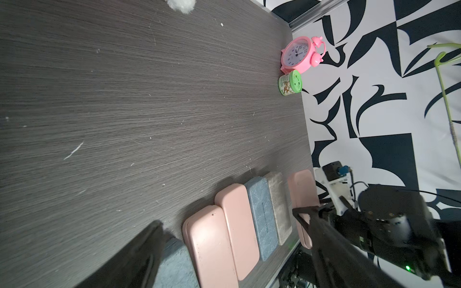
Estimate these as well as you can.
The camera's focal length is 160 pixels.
**How far would the fingers have to move in a straight line to touch the pink case at (x=231, y=199)? [cm]**
21.9

